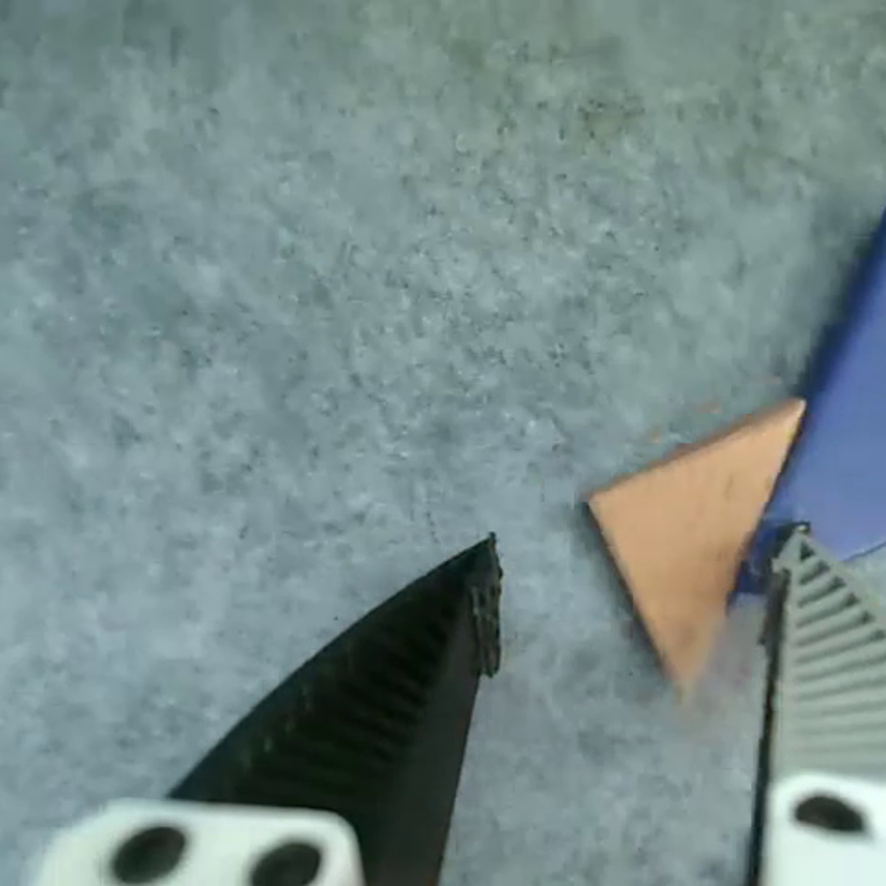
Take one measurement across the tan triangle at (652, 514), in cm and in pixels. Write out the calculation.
Actual size: about 2.5 cm
Opposite edges: (593, 491), (746, 550)
Apparent size = sqrt((746 - 593)^2 + (550 - 491)^2) = 164 px
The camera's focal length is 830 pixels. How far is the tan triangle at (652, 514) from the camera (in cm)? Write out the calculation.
Distance from the camera = focal length * actual size / apparent size = 830 * 2.5 / 164 = 12.7 cm
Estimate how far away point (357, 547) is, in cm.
12.8
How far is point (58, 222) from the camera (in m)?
0.120
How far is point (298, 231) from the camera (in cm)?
12.1
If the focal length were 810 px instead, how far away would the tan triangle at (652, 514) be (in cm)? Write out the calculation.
Distance from the camera = focal length * actual size / apparent size = 810 * 2.5 / 164 = 12.3 cm
